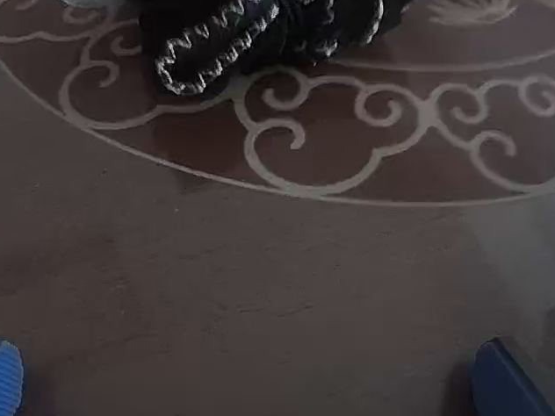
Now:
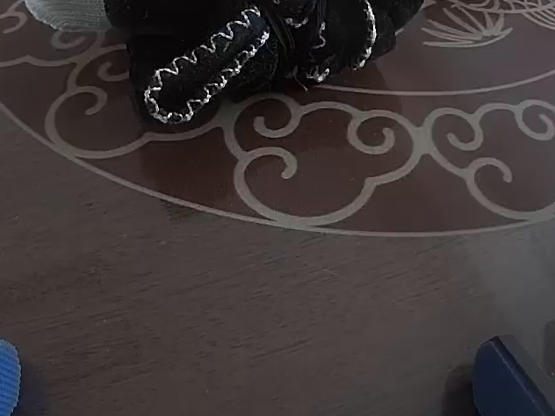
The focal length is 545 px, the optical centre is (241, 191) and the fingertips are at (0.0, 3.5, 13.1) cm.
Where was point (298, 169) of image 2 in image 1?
[307, 140]
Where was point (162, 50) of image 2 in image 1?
[175, 23]
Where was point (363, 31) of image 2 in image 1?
[370, 7]
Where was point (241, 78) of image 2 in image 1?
[251, 52]
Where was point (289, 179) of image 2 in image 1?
[298, 149]
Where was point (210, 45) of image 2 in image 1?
[221, 19]
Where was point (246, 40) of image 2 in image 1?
[256, 15]
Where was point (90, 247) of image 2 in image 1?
[104, 214]
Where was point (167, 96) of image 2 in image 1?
[179, 69]
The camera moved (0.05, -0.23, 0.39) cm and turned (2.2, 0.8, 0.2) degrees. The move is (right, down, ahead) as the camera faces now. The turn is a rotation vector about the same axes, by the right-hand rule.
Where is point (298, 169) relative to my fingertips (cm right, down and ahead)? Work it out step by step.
Same point in image 1: (307, 140)
Lens distortion: small
Corrected for the turn = (307, 140) rotated by (-2.2, -0.8, -0.2) degrees = (299, 161)
Shift in y = 161 - 169 = -8 px, too small to triangulate
Depth by eye ≈ 13.9 cm
Right of the camera = (x - centre x) * depth / focal length = (298 - 241) * 13.9 / 545 = 1.5 cm
Down from the camera = (y - centre y) * depth / focal length = (169 - 191) * 13.9 / 545 = -0.6 cm
Offset = (right, down, depth) - fingertips = (1.5, -0.6, 13.9) - (0.0, 3.5, 13.1) = (1.5, -4.1, 0.8) cm
Between the fingers? no
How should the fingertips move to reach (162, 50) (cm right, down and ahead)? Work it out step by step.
Same point in image 1: (175, 23)
Lens distortion: small
Corrected for the turn = (175, 23) rotated by (-2.2, -0.8, -0.2) degrees = (167, 46)
Shift in x = 167 - 162 = 5 px, too small to triangulate
Depth by eye ≈ 12.8 cm
Right of the camera = (x - centre x) * depth / focal length = (162 - 241) * 12.8 / 545 = -1.9 cm
Down from the camera = (y - centre y) * depth / focal length = (50 - 191) * 12.8 / 545 = -3.3 cm
Offset = (right, down, depth) - fingertips = (-1.9, -3.3, 12.8) - (0.0, 3.5, 13.1) = (-1.9, -6.8, -0.3) cm
Between the fingers? no
